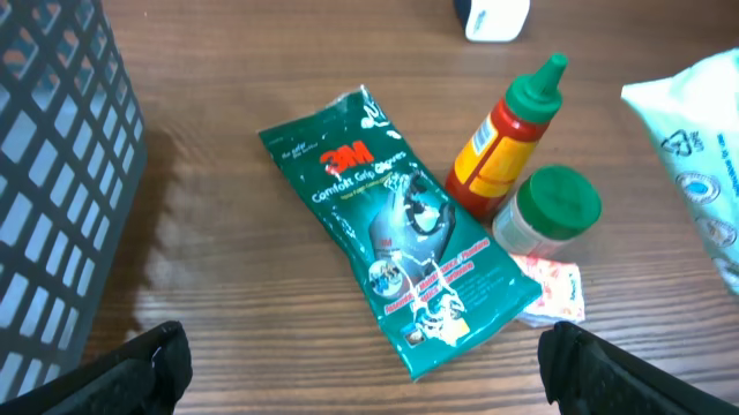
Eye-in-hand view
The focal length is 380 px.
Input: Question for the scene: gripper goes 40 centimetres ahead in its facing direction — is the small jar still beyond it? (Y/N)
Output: N
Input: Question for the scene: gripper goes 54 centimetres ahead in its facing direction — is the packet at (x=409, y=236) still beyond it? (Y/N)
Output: N
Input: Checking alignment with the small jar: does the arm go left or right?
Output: right
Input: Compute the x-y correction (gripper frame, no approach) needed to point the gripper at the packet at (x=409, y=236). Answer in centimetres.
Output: 3.6 centimetres right and 10.6 centimetres down
